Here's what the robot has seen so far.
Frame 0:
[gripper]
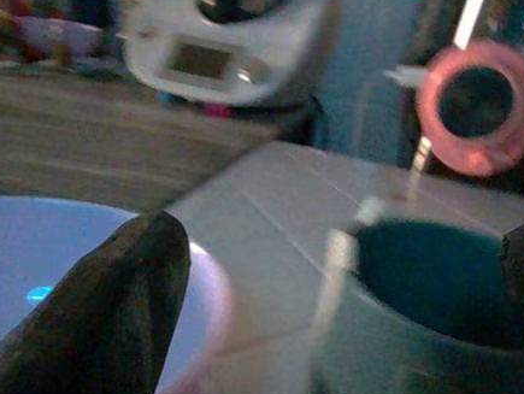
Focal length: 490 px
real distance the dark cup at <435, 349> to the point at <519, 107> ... 505 mm
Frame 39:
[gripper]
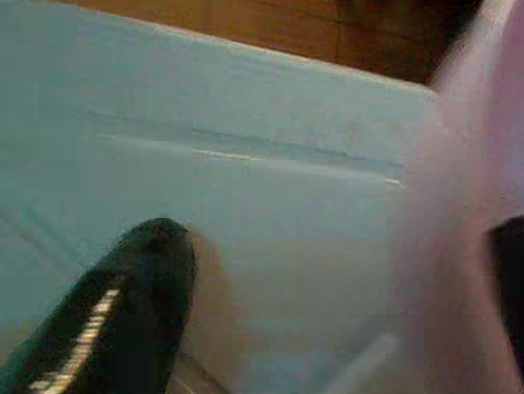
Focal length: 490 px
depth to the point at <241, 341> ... 104 mm
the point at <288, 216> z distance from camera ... 115 mm
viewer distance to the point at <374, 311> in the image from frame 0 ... 116 mm
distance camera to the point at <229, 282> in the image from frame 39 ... 107 mm
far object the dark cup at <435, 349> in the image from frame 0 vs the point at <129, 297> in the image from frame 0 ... the dark cup at <435, 349> in the image from frame 0
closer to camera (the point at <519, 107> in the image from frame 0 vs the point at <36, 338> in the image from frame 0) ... the point at <36, 338> in the image from frame 0
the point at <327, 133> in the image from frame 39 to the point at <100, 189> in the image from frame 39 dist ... 55 mm
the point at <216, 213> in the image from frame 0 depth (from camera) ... 382 mm
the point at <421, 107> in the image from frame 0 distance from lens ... 565 mm
